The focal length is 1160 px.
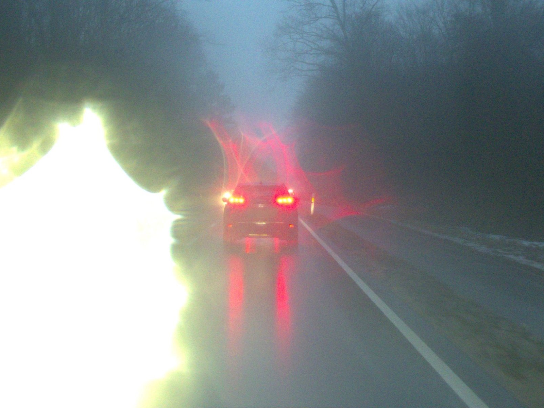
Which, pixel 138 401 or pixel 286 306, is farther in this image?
pixel 286 306

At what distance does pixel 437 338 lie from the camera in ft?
35.3

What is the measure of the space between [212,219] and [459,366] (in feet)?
55.1

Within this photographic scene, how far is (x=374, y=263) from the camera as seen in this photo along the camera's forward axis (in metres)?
22.5

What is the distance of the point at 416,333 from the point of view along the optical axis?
1196 cm

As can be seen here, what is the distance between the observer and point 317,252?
85.2 ft

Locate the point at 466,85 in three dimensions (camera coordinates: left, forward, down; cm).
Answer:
(-1020, 6099, -615)

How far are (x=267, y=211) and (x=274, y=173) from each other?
0.87m

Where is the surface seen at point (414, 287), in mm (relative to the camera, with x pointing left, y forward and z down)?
(-2124, 17339, 1228)

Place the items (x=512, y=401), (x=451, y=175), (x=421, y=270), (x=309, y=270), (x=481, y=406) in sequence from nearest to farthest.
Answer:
(x=481, y=406)
(x=512, y=401)
(x=421, y=270)
(x=309, y=270)
(x=451, y=175)

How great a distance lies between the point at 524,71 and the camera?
4440 centimetres

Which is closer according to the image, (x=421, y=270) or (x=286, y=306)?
(x=421, y=270)

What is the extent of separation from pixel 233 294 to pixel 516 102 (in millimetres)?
22303

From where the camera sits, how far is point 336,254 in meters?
26.2

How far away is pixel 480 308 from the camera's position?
15.3 m

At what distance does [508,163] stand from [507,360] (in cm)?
3387

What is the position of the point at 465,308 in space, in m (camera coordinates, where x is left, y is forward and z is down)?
(-2.49, 14.99, 1.33)

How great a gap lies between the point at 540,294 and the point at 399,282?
397 inches

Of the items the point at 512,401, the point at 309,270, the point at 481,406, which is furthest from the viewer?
the point at 309,270

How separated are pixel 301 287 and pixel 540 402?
1747 cm

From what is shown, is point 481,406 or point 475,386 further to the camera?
point 475,386

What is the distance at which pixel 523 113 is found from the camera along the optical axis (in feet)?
148

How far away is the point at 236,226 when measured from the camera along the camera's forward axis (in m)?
26.0
